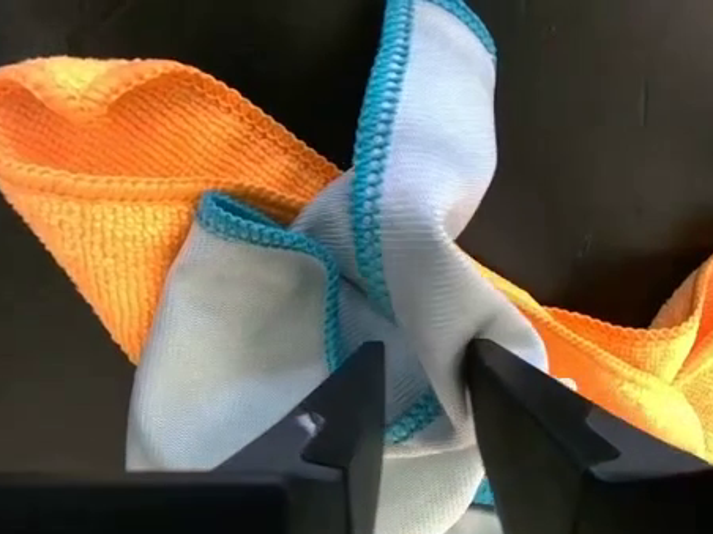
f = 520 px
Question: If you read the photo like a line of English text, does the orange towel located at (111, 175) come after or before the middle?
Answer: before

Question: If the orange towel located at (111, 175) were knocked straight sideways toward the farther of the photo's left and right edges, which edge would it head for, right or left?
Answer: right

